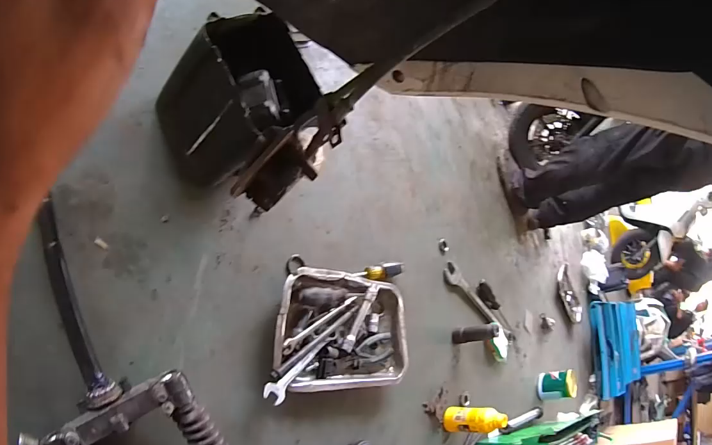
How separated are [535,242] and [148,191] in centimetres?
149.8

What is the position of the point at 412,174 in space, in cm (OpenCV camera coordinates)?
(14.6, -12.4, 101.9)

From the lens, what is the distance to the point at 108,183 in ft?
1.572

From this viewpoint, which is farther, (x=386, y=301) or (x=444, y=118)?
(x=444, y=118)

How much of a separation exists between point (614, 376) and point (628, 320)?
537mm

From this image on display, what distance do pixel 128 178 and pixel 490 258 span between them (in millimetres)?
1055

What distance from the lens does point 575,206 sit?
4.734ft

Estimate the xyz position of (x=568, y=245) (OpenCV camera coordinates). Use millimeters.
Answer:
(1150, 131, 1916)

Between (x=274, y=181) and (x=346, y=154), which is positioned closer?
(x=274, y=181)

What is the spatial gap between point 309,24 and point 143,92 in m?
0.314

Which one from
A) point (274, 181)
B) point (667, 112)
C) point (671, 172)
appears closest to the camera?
point (667, 112)

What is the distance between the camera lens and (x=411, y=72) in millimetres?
444

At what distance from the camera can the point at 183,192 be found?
0.576m

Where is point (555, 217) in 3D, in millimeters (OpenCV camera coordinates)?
(816, -18, 1471)

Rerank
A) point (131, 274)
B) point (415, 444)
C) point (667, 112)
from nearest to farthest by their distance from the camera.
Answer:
point (667, 112)
point (131, 274)
point (415, 444)

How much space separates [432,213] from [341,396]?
0.553 m

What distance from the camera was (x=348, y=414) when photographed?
0.683 meters

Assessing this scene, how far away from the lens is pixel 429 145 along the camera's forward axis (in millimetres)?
1119

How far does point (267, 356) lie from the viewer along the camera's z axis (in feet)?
1.971

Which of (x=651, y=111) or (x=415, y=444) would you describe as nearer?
(x=651, y=111)

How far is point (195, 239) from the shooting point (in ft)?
1.881

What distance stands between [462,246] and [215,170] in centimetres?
74.2

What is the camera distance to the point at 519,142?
1.472m
